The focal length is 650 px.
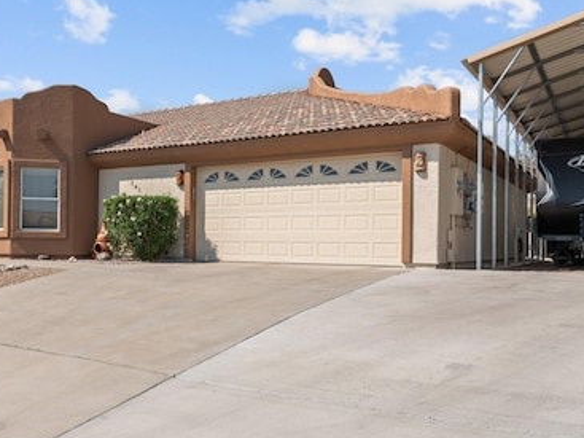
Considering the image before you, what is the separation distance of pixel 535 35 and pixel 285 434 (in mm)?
10039

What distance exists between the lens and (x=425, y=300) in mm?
8952

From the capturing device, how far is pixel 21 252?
1708 cm

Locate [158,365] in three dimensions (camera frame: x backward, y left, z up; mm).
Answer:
(-6474, 1362, -1492)

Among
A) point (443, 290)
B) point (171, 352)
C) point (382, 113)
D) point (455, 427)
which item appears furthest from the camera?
point (382, 113)

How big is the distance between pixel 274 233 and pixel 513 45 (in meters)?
6.33

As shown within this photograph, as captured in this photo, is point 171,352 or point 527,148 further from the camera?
point 527,148

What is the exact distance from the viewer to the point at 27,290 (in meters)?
11.1

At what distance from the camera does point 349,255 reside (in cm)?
1409

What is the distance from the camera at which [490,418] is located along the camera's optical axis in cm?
463

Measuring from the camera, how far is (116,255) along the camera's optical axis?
55.4 feet

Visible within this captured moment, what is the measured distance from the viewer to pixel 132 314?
8842 mm

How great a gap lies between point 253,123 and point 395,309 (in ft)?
31.3

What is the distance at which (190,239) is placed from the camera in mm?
16217

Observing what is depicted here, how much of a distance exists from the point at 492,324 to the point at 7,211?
14.0 metres

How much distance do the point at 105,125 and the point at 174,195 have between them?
145 inches

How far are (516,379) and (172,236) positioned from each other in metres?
11.9

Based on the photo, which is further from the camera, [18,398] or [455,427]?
[18,398]

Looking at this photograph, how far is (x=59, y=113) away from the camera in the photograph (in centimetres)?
1757

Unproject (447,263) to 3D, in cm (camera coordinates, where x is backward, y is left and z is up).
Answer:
(-1389, -328, -95)

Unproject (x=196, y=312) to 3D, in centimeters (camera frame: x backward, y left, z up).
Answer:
(-875, 131, -129)

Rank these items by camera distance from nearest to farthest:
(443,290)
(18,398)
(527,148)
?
(18,398), (443,290), (527,148)

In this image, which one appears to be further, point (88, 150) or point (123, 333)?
point (88, 150)
